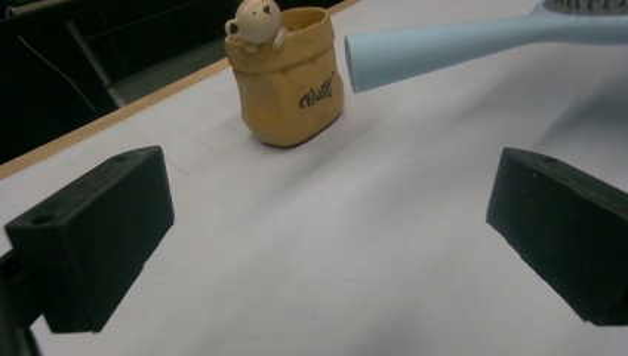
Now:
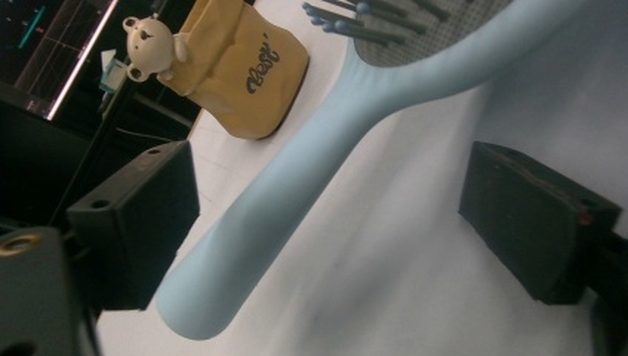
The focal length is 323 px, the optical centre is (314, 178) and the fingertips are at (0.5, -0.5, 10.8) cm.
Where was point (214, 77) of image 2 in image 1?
[283, 76]
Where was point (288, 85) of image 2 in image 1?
[324, 118]
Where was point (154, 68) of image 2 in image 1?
[248, 36]
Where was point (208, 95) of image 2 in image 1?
[265, 84]
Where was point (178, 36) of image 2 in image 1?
[282, 29]
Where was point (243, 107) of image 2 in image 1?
[286, 113]
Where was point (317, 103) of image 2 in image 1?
[345, 147]
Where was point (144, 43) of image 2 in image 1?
[262, 14]
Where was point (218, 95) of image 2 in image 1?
[275, 90]
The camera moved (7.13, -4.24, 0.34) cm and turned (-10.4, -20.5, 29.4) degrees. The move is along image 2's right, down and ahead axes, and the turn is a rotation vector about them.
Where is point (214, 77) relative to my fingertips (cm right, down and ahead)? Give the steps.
Same point in image 1: (283, 76)
Lens distortion: small
Corrected for the turn = (283, 76) rotated by (10.4, 20.5, -29.4) degrees = (331, 10)
Shift in x = 331 - 214 = 117 px
Pixels from centre = 331 - 314 = 17 px
Depth = (focal length · move right - pixels from centre · move ahead) / shift = (323 · 7.13 - 17 · 0.34) / 117 = (2302.99 - 5.78) / 117 = 2297.21 / 117 = 19.6 cm
Right of the camera = (x - centre x) · depth / focal length = (214 - 314) · 19.6 / 323 = -6.1 cm
Down from the camera = (y - centre y) · depth / focal length = (77 - 178) · 19.6 / 323 = -6.1 cm
From the fingertips = (right, down, depth) - fingertips = (-6.1, -6.1, 19.6) - (0.5, -0.5, 10.8) = (-6.6, -5.6, 8.8) cm
Between the fingers? no
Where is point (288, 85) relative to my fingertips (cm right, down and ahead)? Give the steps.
Same point in image 1: (324, 118)
Lens distortion: small
Corrected for the turn = (324, 118) rotated by (10.4, 20.5, -29.4) degrees = (393, 23)
Shift in x = 393 - 288 = 105 px
Pixels from centre = 393 - 314 = 79 px
Depth = (focal length · move right - pixels from centre · move ahead) / shift = (323 · 7.13 - 79 · 0.34) / 105 = (2302.99 - 26.86) / 105 = 2276.13 / 105 = 21.7 cm
Right of the camera = (x - centre x) · depth / focal length = (288 - 314) · 21.7 / 323 = -1.7 cm
Down from the camera = (y - centre y) · depth / focal length = (85 - 178) · 21.7 / 323 = -6.2 cm
From the fingertips = (right, down, depth) - fingertips = (-1.7, -6.2, 21.7) - (0.5, -0.5, 10.8) = (-2.2, -5.7, 10.9) cm
Between the fingers? no
